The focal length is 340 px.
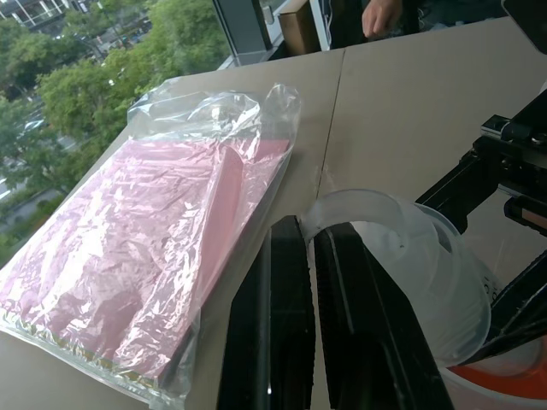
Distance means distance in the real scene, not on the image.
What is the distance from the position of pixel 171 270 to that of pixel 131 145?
0.226 meters

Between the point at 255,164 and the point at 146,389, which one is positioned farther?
the point at 255,164

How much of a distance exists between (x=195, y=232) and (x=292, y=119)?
17.9 cm

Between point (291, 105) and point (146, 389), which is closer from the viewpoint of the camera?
point (146, 389)

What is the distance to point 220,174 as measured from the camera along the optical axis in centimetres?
36.4

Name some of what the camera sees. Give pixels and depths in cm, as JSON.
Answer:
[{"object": "pink bagged packet", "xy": [153, 247], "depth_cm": 32.0}]

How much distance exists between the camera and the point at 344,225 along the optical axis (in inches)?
3.49

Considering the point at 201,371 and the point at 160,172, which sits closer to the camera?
the point at 201,371

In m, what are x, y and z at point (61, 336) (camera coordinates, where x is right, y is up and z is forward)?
(-0.189, -0.115, 0.291)

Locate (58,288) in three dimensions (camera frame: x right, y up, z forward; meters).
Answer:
(-0.216, -0.082, 0.329)

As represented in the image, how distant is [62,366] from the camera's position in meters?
0.284

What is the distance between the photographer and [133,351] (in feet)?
0.853

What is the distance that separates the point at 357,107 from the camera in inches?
16.68

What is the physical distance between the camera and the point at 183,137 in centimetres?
42.4

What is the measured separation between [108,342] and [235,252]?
12.6 cm

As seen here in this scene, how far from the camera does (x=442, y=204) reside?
0.488ft

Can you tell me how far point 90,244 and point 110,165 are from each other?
4.88 inches

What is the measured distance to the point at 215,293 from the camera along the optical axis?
28.8 centimetres
